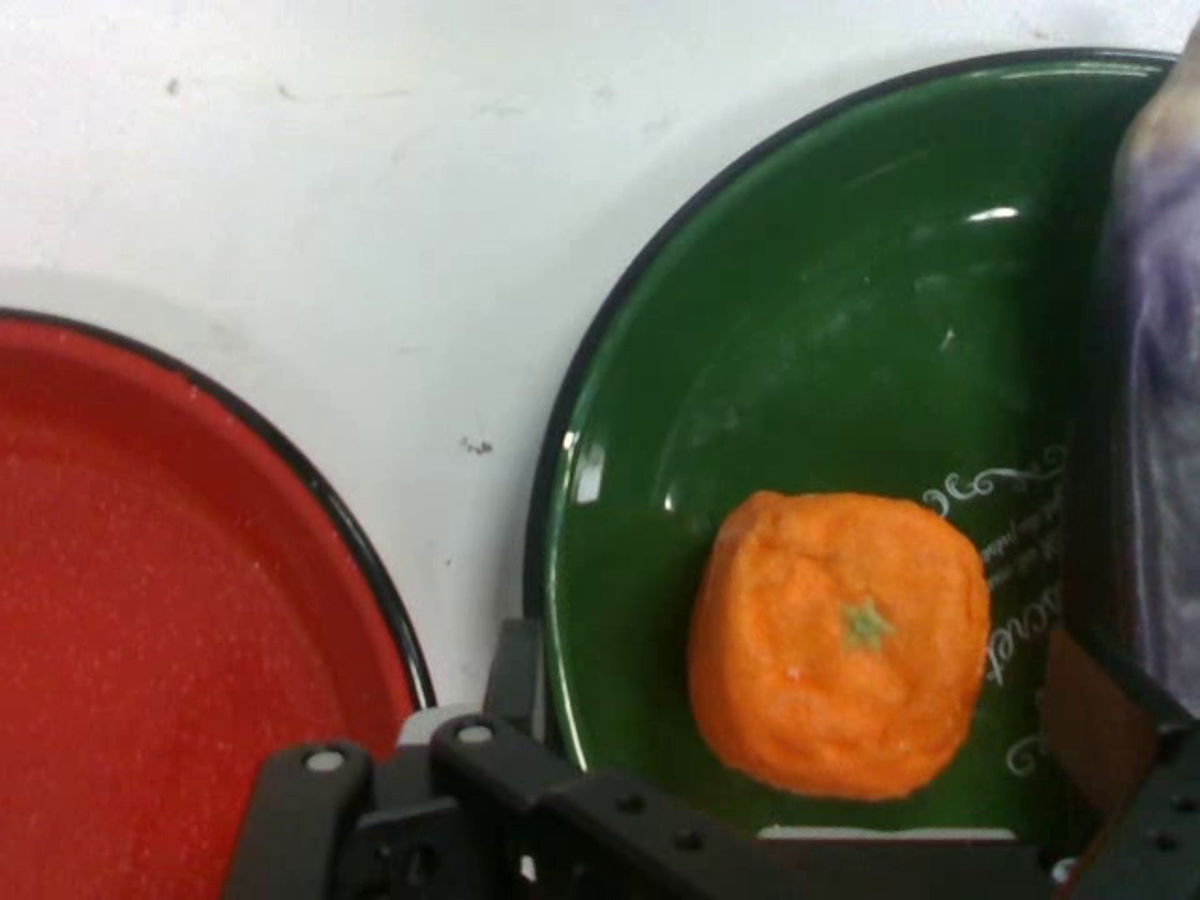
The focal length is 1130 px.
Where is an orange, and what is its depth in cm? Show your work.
Pixel: (839, 638)
Edges: (823, 795), (853, 493)
Size in pixels = √((853 − 823)² + (795 − 493)²) = 303 px
Real size ≈ 5.6 cm
Depth = focal length × real size / size in pixels = 1130 × 5.6 / 303 = 20.9 cm
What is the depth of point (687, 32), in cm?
28.5
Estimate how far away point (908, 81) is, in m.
0.244
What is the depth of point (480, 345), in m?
0.273
